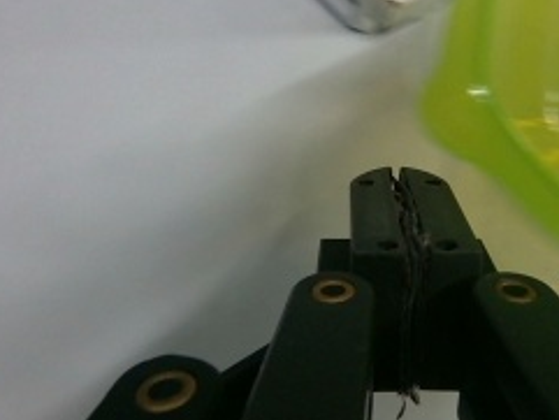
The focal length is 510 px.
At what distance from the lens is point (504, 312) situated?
6.6 cm

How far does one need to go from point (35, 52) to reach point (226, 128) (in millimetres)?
60

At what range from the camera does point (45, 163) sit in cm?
13.8

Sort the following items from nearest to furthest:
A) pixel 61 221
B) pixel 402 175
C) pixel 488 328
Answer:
pixel 488 328 < pixel 402 175 < pixel 61 221

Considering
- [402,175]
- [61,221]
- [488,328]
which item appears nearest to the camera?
[488,328]

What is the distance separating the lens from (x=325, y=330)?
2.56 inches

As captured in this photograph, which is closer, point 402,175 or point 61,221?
point 402,175

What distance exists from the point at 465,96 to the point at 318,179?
52mm

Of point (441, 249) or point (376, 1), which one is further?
point (376, 1)

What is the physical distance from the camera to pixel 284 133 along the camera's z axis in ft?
0.48

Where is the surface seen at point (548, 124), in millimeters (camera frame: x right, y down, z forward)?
(84, -27, 147)

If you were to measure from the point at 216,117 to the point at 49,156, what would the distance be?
0.04m

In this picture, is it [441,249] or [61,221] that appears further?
[61,221]

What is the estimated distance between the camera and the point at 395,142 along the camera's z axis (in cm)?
14.5

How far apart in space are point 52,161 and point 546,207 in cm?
13.0

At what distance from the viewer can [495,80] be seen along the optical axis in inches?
5.95

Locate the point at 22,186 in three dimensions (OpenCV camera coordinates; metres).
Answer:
(-0.063, -0.006, 0.135)

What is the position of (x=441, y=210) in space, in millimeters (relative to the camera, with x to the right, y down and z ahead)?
(30, 0, 88)

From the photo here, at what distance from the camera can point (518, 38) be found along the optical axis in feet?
0.52

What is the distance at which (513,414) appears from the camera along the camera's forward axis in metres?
0.06

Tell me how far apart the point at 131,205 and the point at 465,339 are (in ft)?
0.30

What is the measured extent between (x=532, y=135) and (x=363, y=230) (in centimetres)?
8.8

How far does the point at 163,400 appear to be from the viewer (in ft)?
0.20
